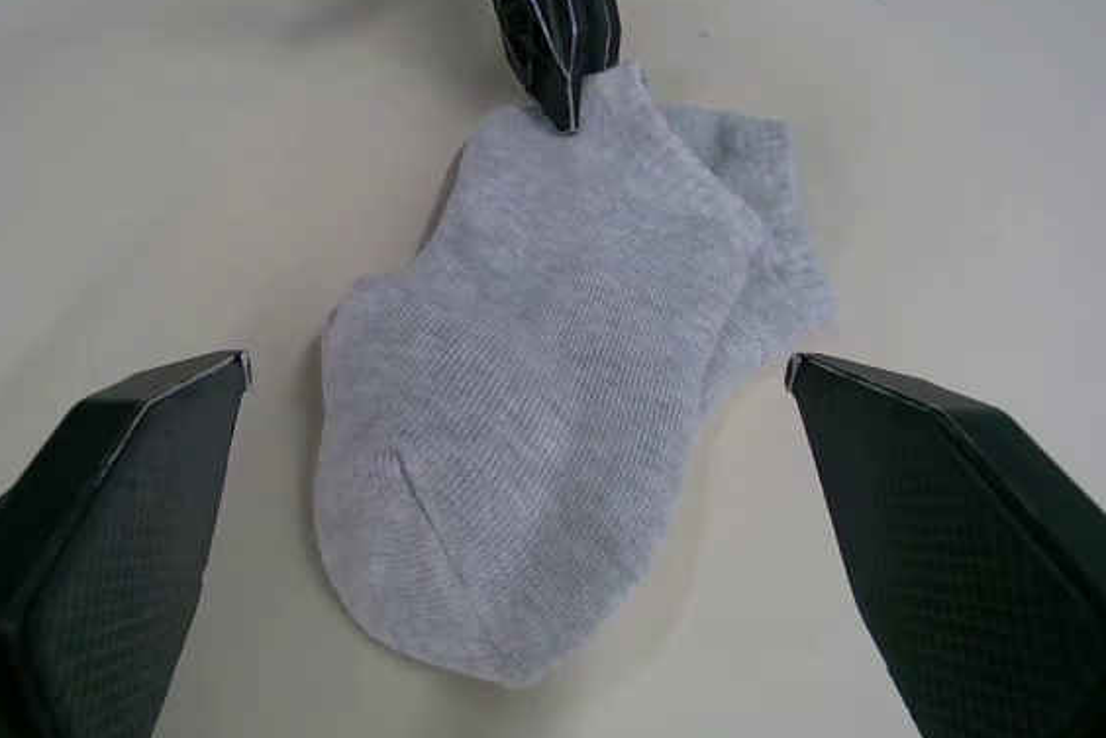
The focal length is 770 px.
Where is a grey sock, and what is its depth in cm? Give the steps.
Location: (514, 381)
Opposite edges: (346, 300), (698, 422)
Apparent size = √((698 − 346)² + (422 − 300)²) = 373 px
Physical size ≈ 8.3 cm
Depth = focal length × physical size ÷ apparent size = 770 × 8.3 ÷ 373 = 17.1 cm
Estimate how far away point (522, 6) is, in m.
0.23
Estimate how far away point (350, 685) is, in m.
0.13
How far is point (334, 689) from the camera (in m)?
0.13
